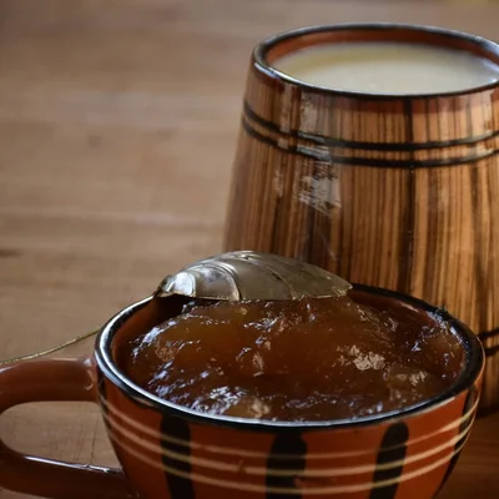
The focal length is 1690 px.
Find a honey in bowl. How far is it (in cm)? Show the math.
Position in the image: (296, 359)
Edges: (119, 359), (463, 359)
Apparent span = 463 - 119 = 344 px
Actual span ~ 9.0 cm
Distance from the camera = focal length * actual span / apparent span = 1690 * 9.0 / 344 = 44.2 cm
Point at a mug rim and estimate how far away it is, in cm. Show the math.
Position in the image: (277, 426)
Edges: (101, 373), (483, 366)
Apparent span = sqrt((483 - 101)**2 + (373 - 366)**2) = 382 px
Actual span ~ 9.8 cm
Distance from the camera = focal length * actual span / apparent span = 1690 * 9.8 / 382 = 43.4 cm
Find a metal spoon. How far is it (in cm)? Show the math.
Position in the image: (251, 278)
Edges: (161, 281), (351, 286)
Apparent span = sqrt((351 - 161)**2 + (286 - 281)**2) = 190 px
Actual span ~ 5.2 cm
Distance from the camera = focal length * actual span / apparent span = 1690 * 5.2 / 190 = 46.3 cm
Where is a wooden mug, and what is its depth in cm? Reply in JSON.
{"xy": [423, 185], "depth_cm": 49.9}
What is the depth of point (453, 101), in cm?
49.4
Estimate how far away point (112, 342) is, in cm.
44.4
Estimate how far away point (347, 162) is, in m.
0.50
